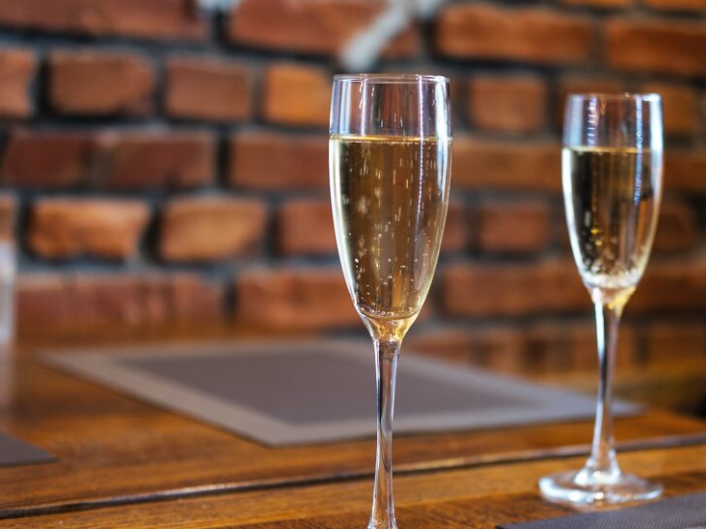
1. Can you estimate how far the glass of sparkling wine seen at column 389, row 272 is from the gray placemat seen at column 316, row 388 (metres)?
0.427
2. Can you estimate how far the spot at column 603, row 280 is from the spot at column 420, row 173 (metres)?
0.187
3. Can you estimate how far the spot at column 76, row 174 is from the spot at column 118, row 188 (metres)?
0.043
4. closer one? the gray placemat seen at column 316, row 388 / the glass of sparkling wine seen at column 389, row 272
glass of sparkling wine
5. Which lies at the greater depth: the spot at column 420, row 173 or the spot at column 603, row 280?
spot at column 603, row 280
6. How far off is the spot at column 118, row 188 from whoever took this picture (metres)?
1.694
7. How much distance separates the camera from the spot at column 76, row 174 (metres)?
1.666
